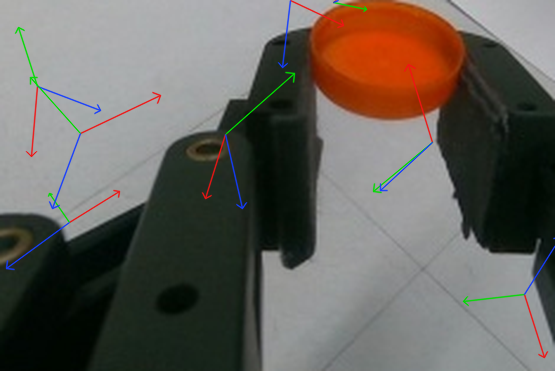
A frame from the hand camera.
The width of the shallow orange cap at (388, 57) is 3.1cm.
